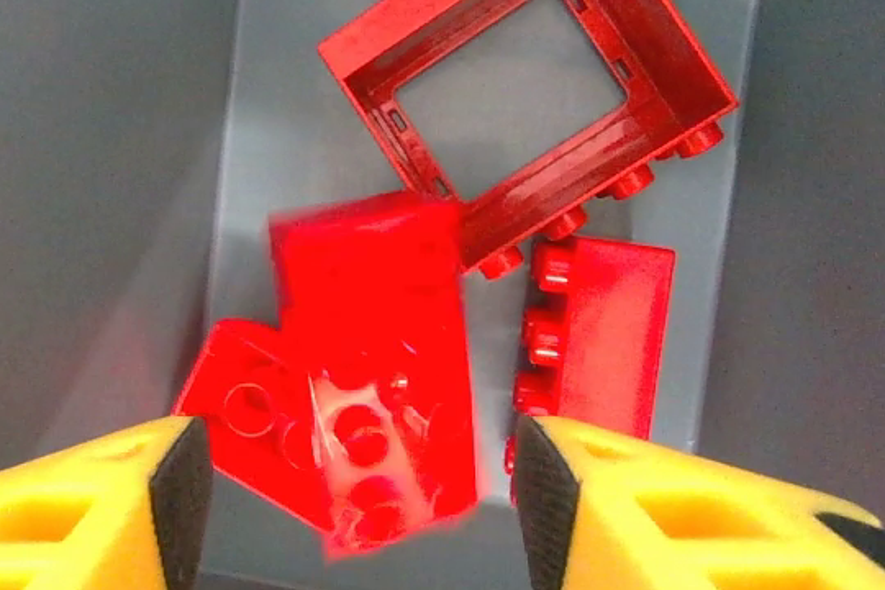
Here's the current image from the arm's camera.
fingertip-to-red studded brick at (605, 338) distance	2.5 inches
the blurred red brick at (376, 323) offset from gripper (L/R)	0.1 inches to the right
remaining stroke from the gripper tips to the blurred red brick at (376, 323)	1.2 inches
